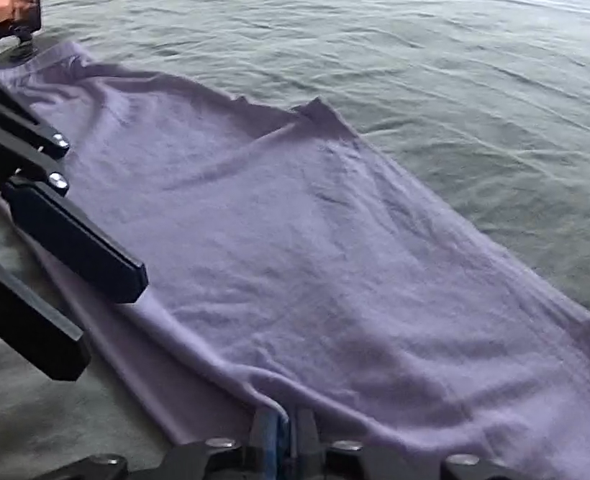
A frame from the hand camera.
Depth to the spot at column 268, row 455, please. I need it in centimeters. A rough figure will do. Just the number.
10

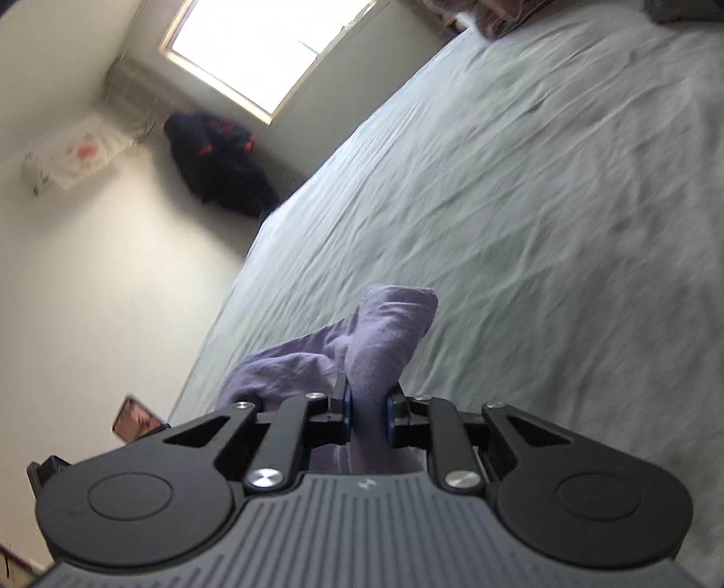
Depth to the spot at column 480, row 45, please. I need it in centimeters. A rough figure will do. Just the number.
67

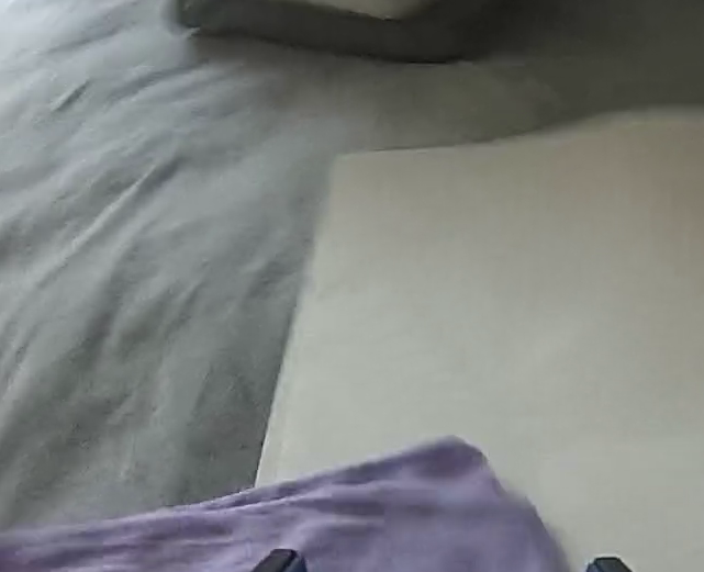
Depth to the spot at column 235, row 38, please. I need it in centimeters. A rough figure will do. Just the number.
50

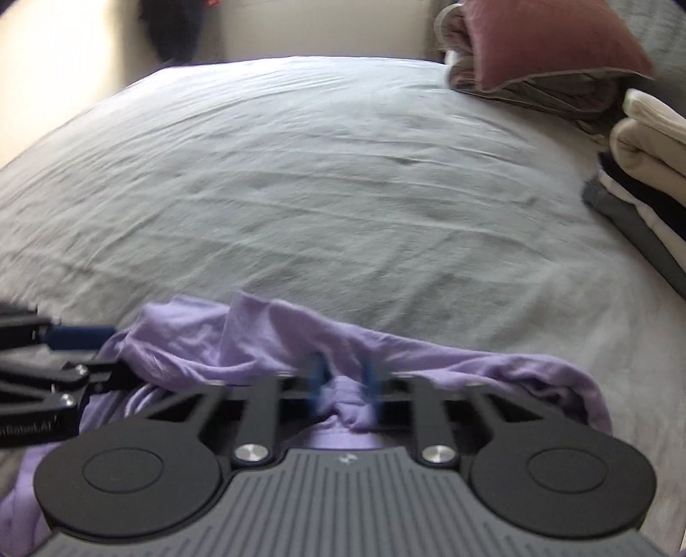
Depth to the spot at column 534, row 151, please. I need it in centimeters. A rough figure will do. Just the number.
39

